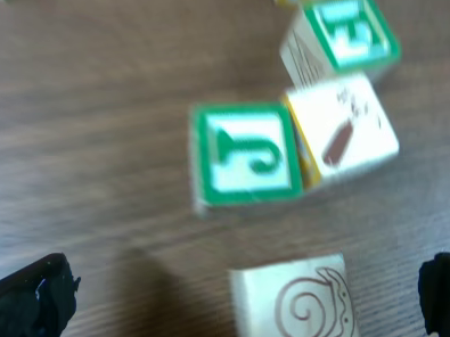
### Approach-axis distance from fingertips to the pale cube at pixel 346,137, please. I need it in cm.
approximately 3.5 cm

### Robot, how far forward along the gripper's pointing direction is the green-faced cube at pixel 341,41 from your fingertips, in cm?
approximately 6.1 cm

### Exercise: find the lateral displacement from the fingertips to the green-faced cube at pixel 341,41. I need it in cm.
right: 3.2 cm

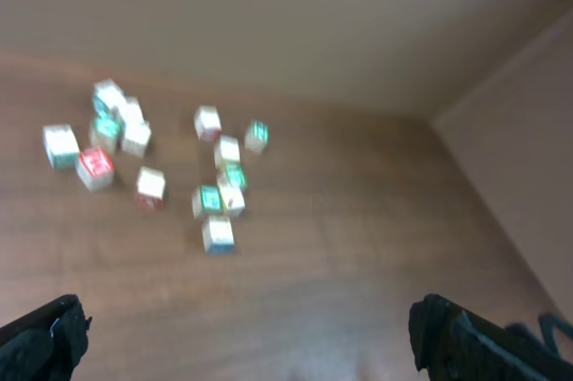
### Approach-axis distance from fingertips to the green-faced cube at pixel 62,147, please. I need it in cm.
approximately 31.2 cm

### Exercise: find the lateral displacement from the fingertips to the green-faced cube at pixel 62,147. I need it in cm.
left: 22.4 cm

